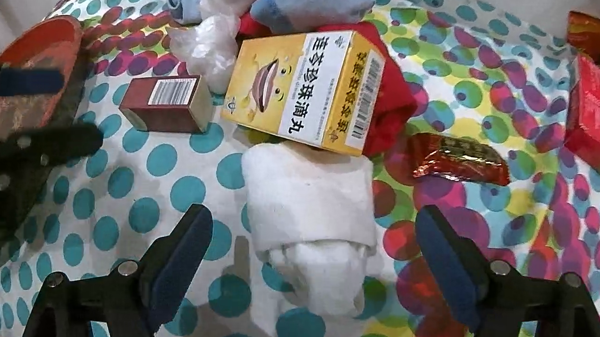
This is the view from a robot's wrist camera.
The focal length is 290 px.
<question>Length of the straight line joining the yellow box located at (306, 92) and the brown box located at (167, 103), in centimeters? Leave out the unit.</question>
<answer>10.0</answer>
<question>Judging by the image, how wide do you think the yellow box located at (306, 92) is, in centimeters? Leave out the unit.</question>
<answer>5.1</answer>
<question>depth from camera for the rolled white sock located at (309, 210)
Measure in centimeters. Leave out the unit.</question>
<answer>11.4</answer>
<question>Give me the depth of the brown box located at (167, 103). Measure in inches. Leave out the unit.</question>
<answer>6.6</answer>
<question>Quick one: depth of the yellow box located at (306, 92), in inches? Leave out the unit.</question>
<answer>4.9</answer>
